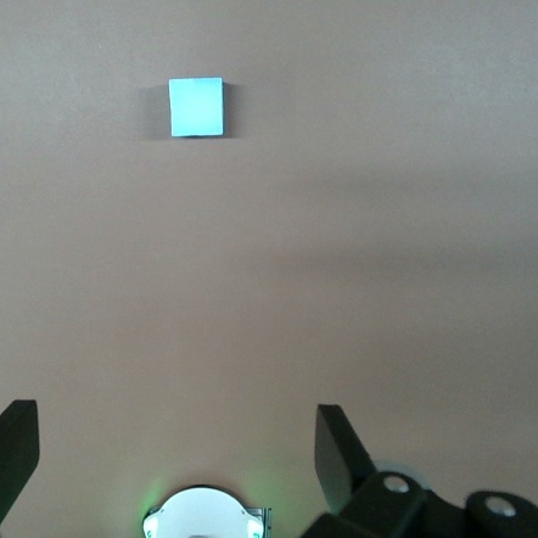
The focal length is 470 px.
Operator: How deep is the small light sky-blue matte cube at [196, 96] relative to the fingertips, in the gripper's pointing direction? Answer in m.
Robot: Around 0.376 m.
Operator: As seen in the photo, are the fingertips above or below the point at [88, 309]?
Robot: Below.
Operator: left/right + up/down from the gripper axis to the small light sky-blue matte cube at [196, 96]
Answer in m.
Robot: Left 0.002 m / up 0.203 m.
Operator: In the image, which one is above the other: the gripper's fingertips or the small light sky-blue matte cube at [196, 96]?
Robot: The small light sky-blue matte cube at [196, 96].
